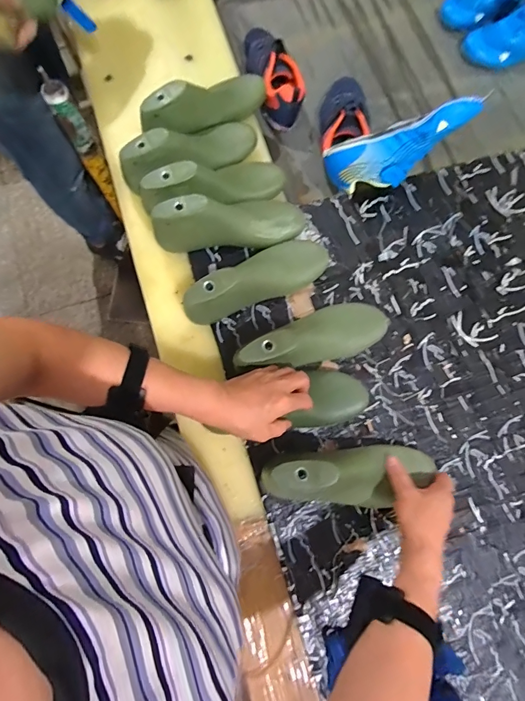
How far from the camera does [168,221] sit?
53.9 cm

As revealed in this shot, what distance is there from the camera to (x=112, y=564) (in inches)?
8.07

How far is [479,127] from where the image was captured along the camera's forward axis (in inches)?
28.56

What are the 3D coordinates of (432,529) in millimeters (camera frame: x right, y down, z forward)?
(184, 194, 424)

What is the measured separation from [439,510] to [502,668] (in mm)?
240

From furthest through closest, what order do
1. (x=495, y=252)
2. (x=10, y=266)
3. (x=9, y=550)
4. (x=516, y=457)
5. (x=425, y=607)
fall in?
1. (x=10, y=266)
2. (x=495, y=252)
3. (x=516, y=457)
4. (x=425, y=607)
5. (x=9, y=550)

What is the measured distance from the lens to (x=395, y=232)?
0.62m

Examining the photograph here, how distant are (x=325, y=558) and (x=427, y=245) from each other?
48.5 cm

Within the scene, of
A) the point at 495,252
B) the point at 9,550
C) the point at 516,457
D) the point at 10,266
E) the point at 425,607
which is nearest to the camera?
the point at 9,550

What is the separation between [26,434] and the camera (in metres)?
0.22

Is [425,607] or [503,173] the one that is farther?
[503,173]

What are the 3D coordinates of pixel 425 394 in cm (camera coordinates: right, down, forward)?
(23.5, 6.3, 56.7)

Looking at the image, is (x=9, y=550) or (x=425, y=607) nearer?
(x=9, y=550)

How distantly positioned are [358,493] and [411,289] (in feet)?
1.03

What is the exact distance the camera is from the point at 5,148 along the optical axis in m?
0.81

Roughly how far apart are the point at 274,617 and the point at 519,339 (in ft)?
1.72

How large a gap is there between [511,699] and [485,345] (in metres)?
0.45

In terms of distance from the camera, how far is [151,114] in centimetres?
58.5

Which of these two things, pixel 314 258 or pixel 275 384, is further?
pixel 314 258

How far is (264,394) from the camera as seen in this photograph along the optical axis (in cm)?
44.5

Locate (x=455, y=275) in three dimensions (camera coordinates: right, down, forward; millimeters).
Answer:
(300, -117, 609)

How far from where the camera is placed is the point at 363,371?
22.52 inches

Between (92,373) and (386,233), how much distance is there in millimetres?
481
